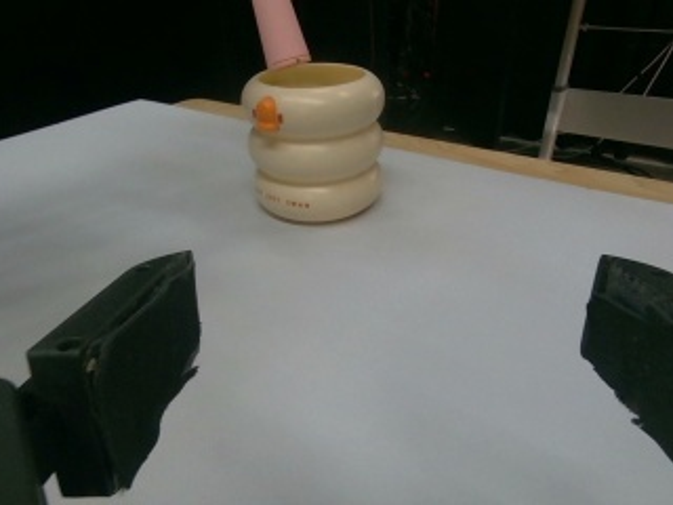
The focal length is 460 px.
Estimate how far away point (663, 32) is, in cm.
149.6
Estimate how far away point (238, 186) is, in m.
0.406
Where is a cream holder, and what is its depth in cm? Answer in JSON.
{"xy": [312, 102], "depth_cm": 29.4}
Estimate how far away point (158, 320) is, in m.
0.076
